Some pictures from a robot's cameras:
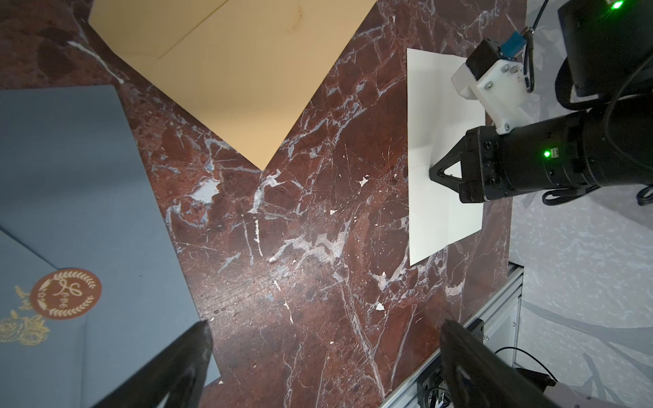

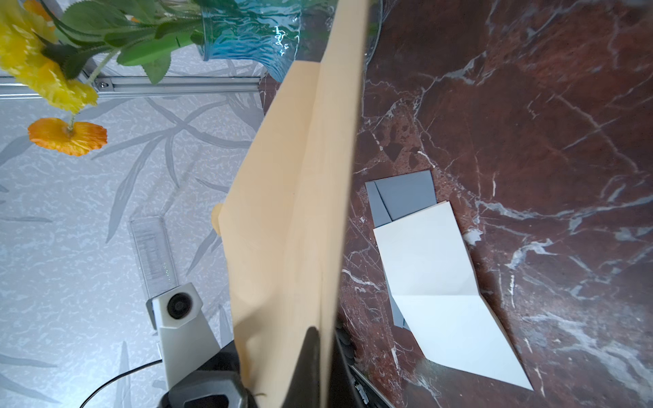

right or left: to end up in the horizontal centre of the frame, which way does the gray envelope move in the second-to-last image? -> right
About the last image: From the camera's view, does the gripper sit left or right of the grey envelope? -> left
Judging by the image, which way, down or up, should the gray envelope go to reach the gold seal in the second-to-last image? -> down
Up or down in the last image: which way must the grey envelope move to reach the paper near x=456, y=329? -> down
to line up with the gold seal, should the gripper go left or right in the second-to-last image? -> left
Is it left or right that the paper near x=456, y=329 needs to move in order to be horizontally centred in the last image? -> left
